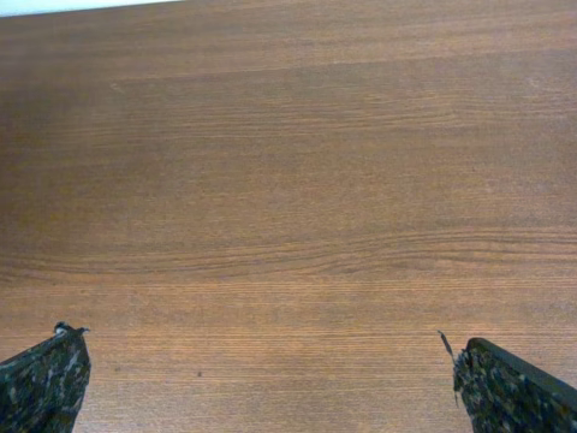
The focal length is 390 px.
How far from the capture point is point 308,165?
1.474 ft

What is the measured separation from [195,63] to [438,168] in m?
0.341

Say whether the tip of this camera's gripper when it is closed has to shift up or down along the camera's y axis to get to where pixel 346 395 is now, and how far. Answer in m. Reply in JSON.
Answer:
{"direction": "down", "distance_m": 0.128}

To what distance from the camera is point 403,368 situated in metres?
0.359

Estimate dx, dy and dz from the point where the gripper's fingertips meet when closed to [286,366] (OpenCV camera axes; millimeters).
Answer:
(1, 107, 272)

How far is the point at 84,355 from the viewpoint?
0.307ft

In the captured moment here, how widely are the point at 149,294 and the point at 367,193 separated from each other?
0.839 feet

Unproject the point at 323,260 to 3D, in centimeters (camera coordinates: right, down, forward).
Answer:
(3.6, 4.5, 40.5)

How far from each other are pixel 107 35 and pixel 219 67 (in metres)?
0.187

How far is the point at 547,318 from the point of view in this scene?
36.7cm

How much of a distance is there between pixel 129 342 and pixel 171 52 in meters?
0.382

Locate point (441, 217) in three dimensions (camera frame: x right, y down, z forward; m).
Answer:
(0.162, 0.001, 0.414)

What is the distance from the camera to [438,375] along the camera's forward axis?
355mm

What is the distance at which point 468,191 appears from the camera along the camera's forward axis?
0.422 meters

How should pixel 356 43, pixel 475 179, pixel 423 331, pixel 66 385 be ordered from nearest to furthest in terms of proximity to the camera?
pixel 66 385 < pixel 423 331 < pixel 475 179 < pixel 356 43

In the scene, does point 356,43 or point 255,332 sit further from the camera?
point 356,43

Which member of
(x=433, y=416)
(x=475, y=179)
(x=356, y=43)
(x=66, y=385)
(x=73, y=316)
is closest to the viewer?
(x=66, y=385)

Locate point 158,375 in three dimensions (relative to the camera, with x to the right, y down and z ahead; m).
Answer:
(-0.126, 0.153, 0.372)

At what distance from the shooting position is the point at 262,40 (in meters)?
0.530

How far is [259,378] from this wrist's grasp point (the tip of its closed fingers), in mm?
296

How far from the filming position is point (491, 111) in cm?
46.0

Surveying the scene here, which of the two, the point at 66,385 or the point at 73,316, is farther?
the point at 73,316

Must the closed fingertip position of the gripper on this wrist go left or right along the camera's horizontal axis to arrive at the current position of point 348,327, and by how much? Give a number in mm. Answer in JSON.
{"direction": "right", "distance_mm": 60}

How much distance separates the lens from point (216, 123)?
48.1cm

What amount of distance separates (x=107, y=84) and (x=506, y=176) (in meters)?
0.509

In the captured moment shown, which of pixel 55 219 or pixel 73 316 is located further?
pixel 55 219

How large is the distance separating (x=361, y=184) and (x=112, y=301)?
294mm
